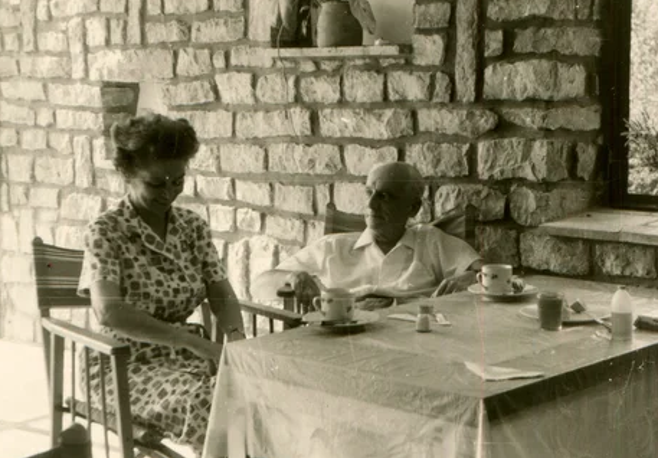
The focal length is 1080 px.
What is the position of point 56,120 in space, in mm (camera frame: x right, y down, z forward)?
(-1421, -568, 5647)

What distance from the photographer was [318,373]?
2402 millimetres

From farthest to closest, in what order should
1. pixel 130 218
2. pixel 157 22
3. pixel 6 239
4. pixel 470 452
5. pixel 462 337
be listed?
1. pixel 6 239
2. pixel 157 22
3. pixel 130 218
4. pixel 462 337
5. pixel 470 452

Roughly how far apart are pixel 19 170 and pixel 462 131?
286cm

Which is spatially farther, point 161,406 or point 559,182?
point 559,182

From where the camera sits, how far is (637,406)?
253 cm

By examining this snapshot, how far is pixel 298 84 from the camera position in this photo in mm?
4515

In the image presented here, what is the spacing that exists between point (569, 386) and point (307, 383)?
575 millimetres

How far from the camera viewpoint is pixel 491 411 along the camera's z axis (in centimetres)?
214

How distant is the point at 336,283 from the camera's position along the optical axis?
12.4 feet

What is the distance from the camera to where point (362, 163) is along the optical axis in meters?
4.34

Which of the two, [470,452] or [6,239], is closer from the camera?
[470,452]

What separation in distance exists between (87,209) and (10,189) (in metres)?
0.64

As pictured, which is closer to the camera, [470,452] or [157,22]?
[470,452]

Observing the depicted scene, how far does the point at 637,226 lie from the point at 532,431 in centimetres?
159

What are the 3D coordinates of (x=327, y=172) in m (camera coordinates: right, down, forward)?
(-0.01, -0.24, 4.46)

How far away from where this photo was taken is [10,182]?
19.4ft

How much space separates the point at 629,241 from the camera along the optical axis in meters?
3.57

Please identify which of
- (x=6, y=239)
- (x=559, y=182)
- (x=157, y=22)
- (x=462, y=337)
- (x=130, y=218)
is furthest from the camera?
(x=6, y=239)

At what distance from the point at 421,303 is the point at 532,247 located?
1.02 meters

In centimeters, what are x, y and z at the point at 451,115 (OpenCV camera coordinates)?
(46, -42, 402)

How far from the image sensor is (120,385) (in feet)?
9.39

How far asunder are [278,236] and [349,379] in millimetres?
2362
